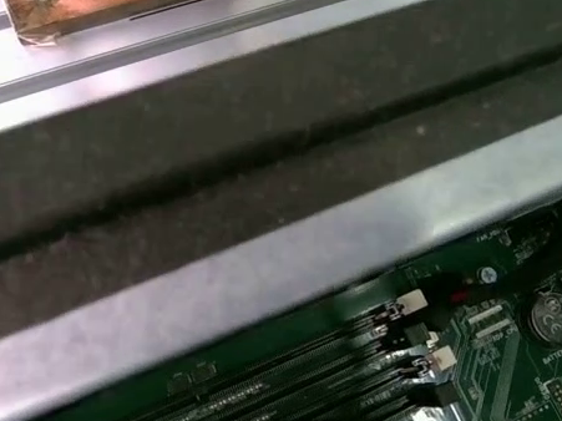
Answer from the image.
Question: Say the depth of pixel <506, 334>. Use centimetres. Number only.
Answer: 19

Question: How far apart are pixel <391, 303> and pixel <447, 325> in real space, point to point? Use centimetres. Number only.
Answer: 2

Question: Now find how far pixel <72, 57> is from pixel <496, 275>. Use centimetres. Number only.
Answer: 21

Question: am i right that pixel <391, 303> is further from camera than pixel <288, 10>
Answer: no

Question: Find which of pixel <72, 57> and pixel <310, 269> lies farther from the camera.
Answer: pixel <72, 57>

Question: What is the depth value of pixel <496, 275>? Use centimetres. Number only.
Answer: 20

